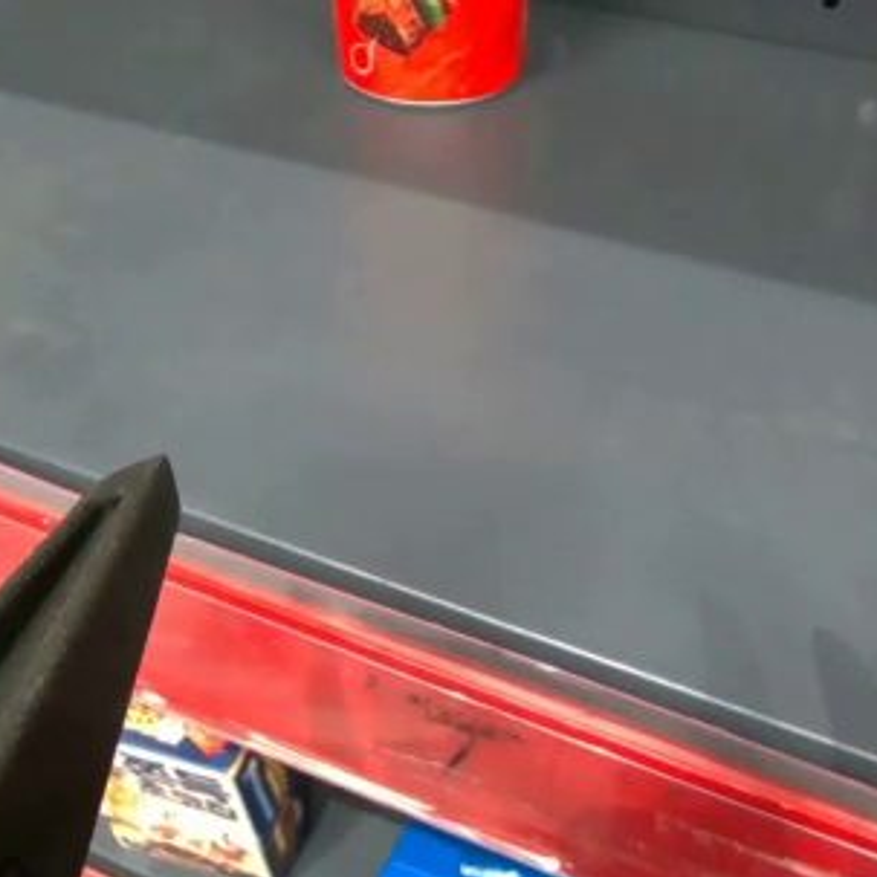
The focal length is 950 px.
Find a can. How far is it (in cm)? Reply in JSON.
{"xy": [429, 47], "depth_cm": 28.3}
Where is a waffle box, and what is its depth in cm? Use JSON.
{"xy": [204, 806], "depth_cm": 44.1}
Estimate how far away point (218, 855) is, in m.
0.486
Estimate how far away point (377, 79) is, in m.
0.290
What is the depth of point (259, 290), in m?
0.233
